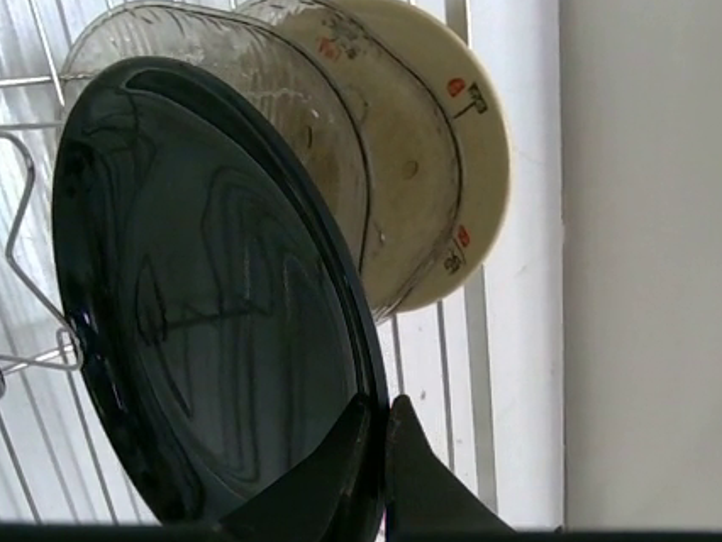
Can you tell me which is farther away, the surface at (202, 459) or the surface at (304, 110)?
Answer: The surface at (304, 110)
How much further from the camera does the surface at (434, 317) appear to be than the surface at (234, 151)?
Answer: Roughly 13.7 inches
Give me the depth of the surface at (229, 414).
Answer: Roughly 7.2 inches
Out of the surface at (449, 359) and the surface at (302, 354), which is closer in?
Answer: The surface at (302, 354)
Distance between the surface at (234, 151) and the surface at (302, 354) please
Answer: Roughly 2.0 inches
